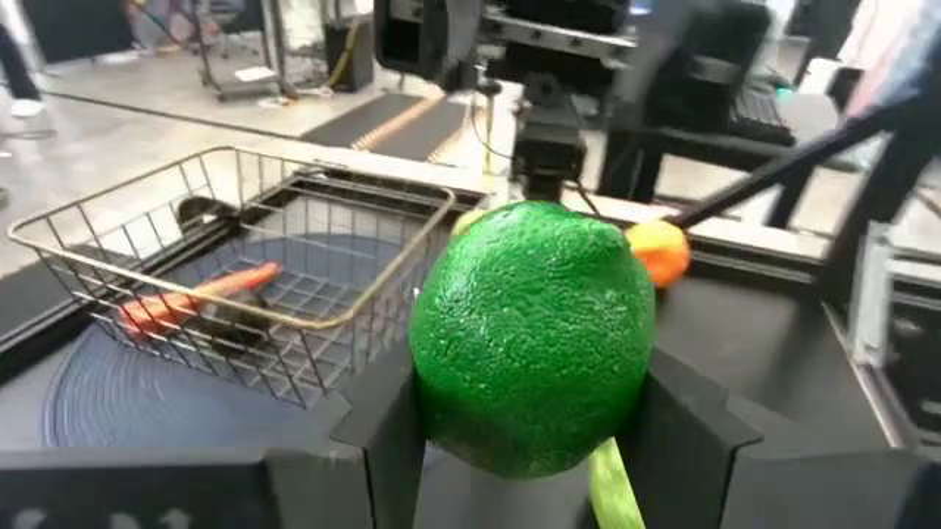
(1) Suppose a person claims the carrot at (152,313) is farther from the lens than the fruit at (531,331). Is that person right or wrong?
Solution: right
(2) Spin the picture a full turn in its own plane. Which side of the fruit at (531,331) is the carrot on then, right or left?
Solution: left
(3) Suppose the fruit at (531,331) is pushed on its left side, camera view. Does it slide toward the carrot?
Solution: no
